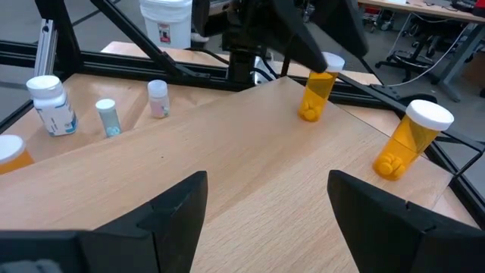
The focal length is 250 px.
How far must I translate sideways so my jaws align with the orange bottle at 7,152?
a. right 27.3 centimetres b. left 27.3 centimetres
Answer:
b. left 27.3 centimetres
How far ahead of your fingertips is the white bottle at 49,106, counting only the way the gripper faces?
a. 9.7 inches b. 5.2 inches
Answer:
a. 9.7 inches
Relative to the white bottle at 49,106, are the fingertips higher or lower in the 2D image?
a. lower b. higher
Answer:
a. lower
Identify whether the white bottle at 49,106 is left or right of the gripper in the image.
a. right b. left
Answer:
b. left
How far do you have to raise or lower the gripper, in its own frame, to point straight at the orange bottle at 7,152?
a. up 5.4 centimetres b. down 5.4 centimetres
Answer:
b. down 5.4 centimetres
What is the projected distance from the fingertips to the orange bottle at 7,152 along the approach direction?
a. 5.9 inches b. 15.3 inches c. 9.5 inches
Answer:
a. 5.9 inches
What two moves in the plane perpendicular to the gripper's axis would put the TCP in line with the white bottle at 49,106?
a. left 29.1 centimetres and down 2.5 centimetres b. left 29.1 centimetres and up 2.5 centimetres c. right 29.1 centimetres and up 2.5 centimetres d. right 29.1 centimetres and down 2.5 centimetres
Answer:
a. left 29.1 centimetres and down 2.5 centimetres
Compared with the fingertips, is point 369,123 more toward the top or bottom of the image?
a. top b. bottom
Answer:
a. top
